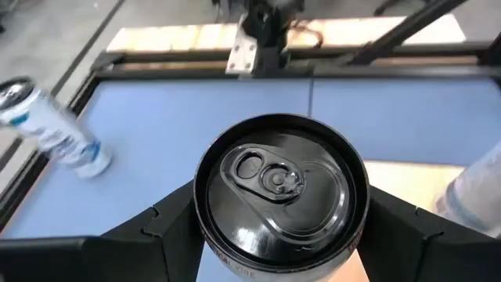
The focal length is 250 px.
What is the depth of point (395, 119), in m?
0.395
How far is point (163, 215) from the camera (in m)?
0.069
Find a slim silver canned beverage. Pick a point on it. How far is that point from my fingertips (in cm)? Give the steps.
Where the fingertips would meet: pixel (276, 187), depth ≈ 11.0 cm
Slim silver canned beverage: pixel (32, 113), depth ≈ 28.5 cm
Ahead = object depth − fingertip depth = 28.5 − 11.0 = 17.5 cm
Right of the fingertips ≈ -26.1 cm
Down from the fingertips ≈ -5.3 cm
Straight-line distance = √(ahead² + right² + down²) = √(17.5² + (-26.1)² + (-5.3)²) = 31.9 cm
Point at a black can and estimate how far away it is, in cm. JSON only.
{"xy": [280, 184], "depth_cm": 8.4}
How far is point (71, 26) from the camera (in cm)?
241.2
